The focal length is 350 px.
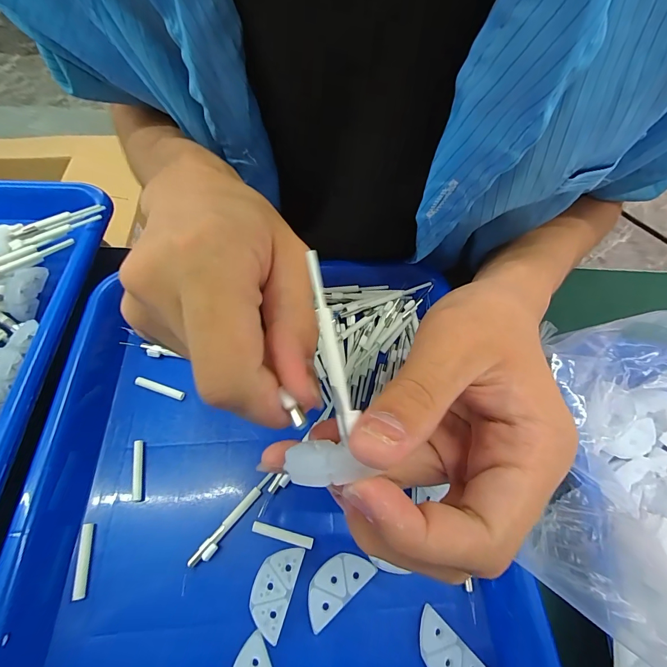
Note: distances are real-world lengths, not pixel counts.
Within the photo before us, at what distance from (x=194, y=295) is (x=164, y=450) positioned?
14.6 centimetres

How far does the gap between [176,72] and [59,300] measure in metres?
0.16

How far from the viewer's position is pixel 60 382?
0.20 metres

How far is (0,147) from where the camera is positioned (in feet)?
3.43

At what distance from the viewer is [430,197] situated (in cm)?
17.4

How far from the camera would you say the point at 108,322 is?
24.1 centimetres

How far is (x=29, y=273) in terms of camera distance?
241mm

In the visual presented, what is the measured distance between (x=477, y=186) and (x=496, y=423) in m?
0.10

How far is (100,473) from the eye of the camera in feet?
0.68

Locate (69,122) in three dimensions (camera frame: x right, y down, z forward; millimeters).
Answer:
(-1074, -857, 1442)

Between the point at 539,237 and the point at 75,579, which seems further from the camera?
the point at 539,237

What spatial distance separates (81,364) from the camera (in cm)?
21.6

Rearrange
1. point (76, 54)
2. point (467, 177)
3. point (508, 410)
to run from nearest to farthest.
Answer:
point (508, 410) < point (467, 177) < point (76, 54)

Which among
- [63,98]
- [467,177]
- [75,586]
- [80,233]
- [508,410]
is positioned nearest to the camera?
[508,410]

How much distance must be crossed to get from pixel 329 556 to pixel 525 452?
0.412 feet

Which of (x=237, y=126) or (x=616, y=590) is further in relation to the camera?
(x=237, y=126)

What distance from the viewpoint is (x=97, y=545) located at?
0.618ft

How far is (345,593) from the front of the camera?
0.18 m

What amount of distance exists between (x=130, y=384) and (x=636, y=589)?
0.28 metres

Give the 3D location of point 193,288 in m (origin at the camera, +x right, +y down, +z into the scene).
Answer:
(-0.044, -0.014, 0.111)

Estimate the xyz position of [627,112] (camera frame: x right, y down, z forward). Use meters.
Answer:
(0.119, -0.090, 0.144)

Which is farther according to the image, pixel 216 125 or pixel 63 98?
pixel 63 98

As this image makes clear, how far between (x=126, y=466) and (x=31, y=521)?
0.05 meters
